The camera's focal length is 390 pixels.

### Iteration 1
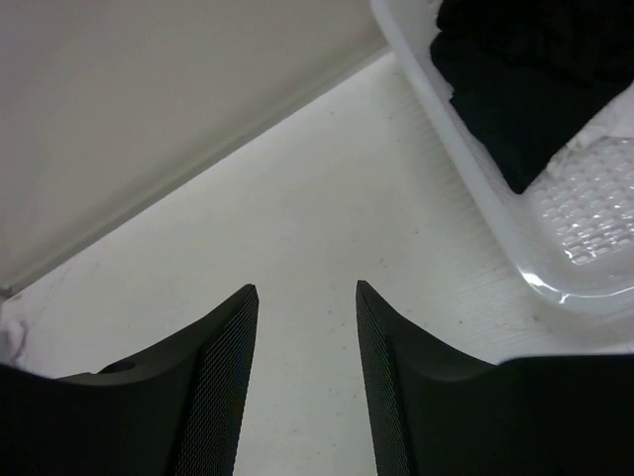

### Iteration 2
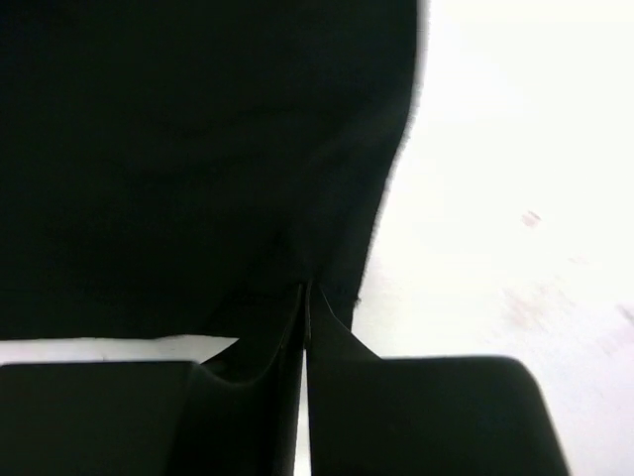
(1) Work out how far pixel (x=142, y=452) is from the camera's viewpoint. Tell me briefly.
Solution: Roughly 1 inch.
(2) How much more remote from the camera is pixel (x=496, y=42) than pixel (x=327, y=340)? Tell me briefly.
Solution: Around 3 inches, I think.
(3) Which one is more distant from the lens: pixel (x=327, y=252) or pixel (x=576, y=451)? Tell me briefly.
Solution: Looks like pixel (x=576, y=451).
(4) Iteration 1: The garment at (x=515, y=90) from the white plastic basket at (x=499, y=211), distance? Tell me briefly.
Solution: Straight line: 6 inches.
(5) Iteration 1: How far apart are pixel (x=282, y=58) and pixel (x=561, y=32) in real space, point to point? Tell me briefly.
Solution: Close to 12 inches.
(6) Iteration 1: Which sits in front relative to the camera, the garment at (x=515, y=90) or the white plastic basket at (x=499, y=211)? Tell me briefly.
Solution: The white plastic basket sits closer.
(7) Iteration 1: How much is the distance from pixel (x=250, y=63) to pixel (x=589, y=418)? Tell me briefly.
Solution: Roughly 20 inches.
